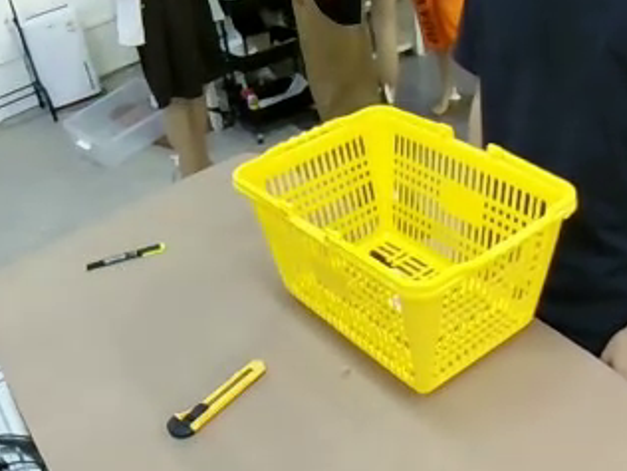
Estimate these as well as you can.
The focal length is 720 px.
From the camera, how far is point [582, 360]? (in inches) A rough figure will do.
about 31 in
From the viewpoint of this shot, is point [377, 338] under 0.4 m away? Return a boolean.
false
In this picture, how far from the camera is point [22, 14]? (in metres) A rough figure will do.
about 4.10 m
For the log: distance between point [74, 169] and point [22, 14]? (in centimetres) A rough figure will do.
about 129 cm
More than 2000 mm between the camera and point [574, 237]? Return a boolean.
false
